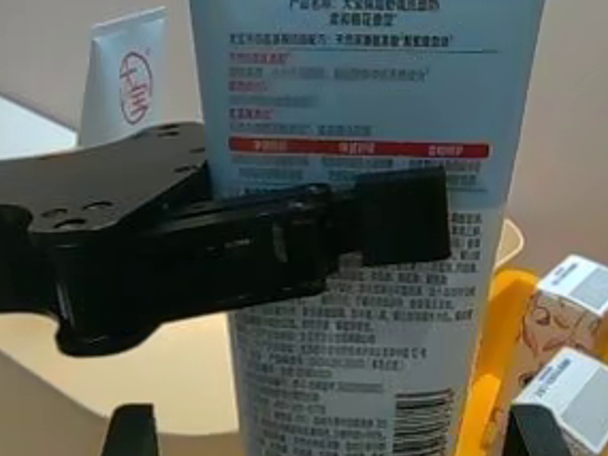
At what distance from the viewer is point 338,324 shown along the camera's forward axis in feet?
0.589

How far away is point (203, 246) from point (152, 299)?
1.4 cm

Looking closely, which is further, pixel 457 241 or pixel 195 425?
pixel 195 425

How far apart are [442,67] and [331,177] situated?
0.102ft

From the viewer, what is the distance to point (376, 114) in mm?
169

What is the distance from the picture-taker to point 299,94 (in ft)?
0.558

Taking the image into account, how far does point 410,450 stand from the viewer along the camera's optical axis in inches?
7.51

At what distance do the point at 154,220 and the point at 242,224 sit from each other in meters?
0.017

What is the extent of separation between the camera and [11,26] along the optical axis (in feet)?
2.651

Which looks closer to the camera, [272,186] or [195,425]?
[272,186]

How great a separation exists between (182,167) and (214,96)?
1.7cm

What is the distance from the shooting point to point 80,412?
0.973 feet

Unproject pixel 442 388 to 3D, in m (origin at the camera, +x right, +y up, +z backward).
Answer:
(0.031, -0.036, -0.186)

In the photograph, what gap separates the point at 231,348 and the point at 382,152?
2.38 inches

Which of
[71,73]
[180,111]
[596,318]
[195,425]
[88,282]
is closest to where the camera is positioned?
[88,282]

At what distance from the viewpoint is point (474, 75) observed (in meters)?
0.166

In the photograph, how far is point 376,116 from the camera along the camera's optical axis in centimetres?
16.9

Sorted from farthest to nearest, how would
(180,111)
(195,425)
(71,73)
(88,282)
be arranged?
(71,73) > (180,111) > (195,425) > (88,282)

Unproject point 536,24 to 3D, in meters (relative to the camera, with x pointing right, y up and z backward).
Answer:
(0.045, 0.039, -0.165)

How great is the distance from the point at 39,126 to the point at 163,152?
62.3cm

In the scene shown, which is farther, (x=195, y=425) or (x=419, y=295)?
(x=195, y=425)

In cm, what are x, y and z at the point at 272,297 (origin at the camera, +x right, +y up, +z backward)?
(-0.6, -1.3, -16.2)

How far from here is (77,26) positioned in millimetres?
754
